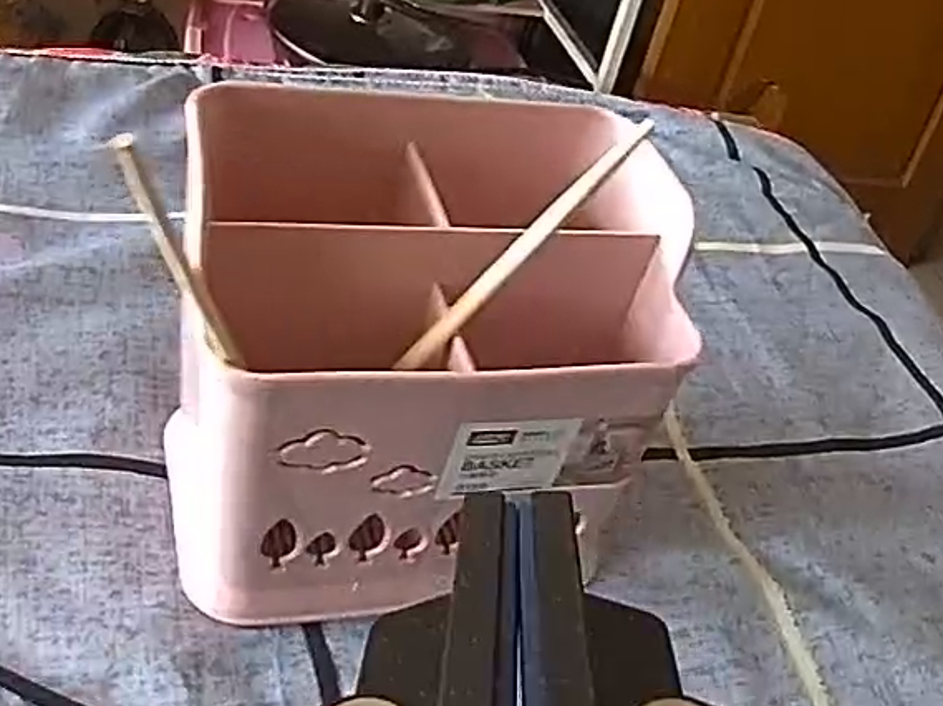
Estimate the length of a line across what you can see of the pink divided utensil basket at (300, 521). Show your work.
Physical size ≈ 14.1 cm
Edge pixels: (183, 348), (679, 380)
Size in pixels = √((679 - 183)² + (380 - 348)²) = 497 px
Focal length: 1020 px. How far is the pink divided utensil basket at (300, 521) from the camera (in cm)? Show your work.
Distance from the camera = focal length × physical size / size in pixels = 1020 × 14.1 / 497 = 28.9 cm
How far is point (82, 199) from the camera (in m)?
0.45
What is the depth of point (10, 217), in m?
0.42
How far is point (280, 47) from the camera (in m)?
1.35
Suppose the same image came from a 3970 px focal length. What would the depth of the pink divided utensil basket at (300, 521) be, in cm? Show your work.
Distance from the camera = focal length × physical size / size in pixels = 3970 × 14.1 / 497 = 112.6 cm
